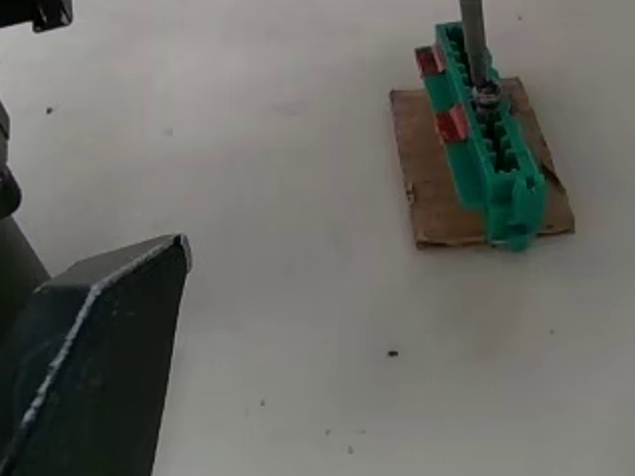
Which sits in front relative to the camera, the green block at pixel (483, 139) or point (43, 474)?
Point (43, 474) is nearer.

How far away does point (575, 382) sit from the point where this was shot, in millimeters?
117 millimeters from the camera.

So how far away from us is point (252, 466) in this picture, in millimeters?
About 113 millimeters.

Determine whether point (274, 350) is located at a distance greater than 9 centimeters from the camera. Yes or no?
Yes

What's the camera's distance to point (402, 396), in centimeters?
Close to 11.8 centimeters.

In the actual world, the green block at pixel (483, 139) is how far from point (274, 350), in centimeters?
4.9 centimeters or so.

